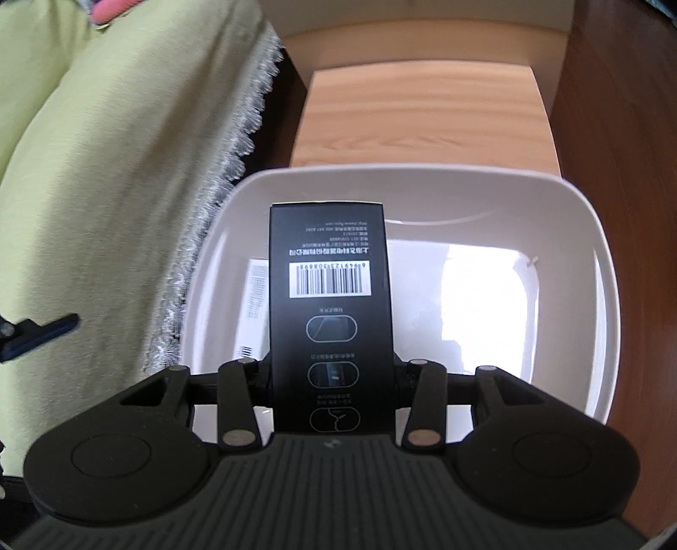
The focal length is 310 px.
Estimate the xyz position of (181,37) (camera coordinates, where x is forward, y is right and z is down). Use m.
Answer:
(0.327, -0.219, -0.340)

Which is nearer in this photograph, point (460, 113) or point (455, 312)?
point (455, 312)

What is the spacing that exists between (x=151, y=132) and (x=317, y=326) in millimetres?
375

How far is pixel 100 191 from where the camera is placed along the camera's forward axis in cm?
27.3

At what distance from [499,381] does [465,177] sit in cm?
15.1

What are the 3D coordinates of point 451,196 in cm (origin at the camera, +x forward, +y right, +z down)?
(21.5, 8.8, -5.3)

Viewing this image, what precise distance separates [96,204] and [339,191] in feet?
0.882

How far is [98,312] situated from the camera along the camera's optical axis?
0.281 meters

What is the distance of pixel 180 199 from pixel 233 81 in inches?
10.13

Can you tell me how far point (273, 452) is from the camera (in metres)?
0.052

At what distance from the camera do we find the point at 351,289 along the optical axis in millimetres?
93

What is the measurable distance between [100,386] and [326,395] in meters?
0.339

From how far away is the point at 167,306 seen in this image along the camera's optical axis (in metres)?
0.380

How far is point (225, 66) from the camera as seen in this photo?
0.442 m

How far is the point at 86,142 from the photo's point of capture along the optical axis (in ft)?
0.817

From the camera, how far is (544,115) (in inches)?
11.06

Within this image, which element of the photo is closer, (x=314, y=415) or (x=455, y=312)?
(x=314, y=415)

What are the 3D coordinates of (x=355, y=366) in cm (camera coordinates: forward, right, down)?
(9.0, 0.7, 2.9)

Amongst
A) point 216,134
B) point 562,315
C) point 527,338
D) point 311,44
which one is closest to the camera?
point 562,315

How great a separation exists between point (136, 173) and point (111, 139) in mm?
58

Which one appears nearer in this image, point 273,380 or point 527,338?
point 273,380

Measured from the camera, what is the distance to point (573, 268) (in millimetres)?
176

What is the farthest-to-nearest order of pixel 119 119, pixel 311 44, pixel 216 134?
1. pixel 216 134
2. pixel 311 44
3. pixel 119 119
